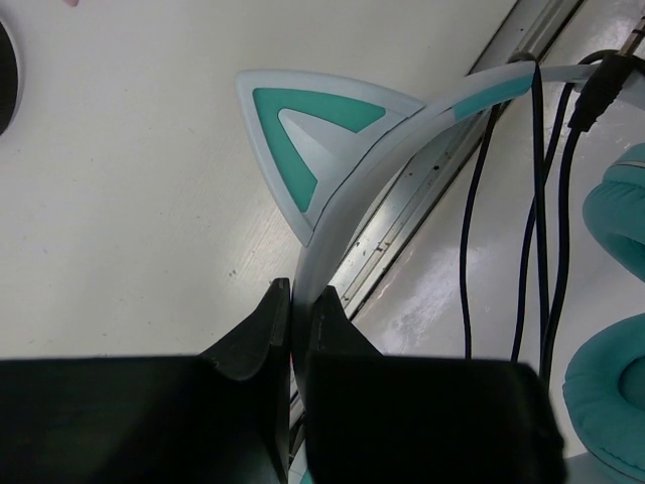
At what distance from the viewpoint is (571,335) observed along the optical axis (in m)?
0.364

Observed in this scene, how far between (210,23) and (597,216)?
1.106 feet

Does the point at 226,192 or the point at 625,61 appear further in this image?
the point at 226,192

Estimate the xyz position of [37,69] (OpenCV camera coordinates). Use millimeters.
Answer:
(-273, -169, 375)

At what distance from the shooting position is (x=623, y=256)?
0.147m

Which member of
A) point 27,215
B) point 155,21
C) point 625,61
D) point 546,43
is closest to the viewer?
point 625,61

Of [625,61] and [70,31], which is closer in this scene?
[625,61]

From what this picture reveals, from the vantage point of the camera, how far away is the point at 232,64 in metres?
0.350

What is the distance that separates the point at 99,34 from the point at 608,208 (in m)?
0.418

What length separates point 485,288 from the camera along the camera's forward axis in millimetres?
364

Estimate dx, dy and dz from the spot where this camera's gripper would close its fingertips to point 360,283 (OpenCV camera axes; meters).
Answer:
(0.043, 0.021, 0.243)

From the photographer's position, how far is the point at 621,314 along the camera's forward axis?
353 mm

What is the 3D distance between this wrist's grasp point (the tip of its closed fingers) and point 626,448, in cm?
13.6

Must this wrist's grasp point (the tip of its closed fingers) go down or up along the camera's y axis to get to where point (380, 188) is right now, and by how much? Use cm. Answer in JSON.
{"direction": "up", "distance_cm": 3.3}

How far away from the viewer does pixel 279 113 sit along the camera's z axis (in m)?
0.110

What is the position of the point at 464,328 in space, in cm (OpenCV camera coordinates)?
(13.5, 7.9, 37.6)

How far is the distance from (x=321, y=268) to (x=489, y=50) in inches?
11.70

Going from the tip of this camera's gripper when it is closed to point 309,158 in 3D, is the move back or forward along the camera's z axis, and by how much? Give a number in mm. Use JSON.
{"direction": "back", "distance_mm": 36}

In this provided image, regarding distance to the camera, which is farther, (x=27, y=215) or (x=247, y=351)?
(x=27, y=215)

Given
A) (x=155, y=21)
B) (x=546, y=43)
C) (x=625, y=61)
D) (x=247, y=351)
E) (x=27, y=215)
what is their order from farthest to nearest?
(x=27, y=215) → (x=155, y=21) → (x=546, y=43) → (x=625, y=61) → (x=247, y=351)

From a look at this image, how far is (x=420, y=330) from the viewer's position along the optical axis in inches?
15.05

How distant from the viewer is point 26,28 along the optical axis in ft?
1.204

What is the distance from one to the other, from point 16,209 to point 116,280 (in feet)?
0.424

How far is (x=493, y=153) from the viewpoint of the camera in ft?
1.106

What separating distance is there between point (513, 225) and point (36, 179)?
46.9 centimetres

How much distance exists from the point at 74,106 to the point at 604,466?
1.555 feet

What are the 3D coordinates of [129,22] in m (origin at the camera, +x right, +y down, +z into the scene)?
(-0.174, -0.201, 0.353)
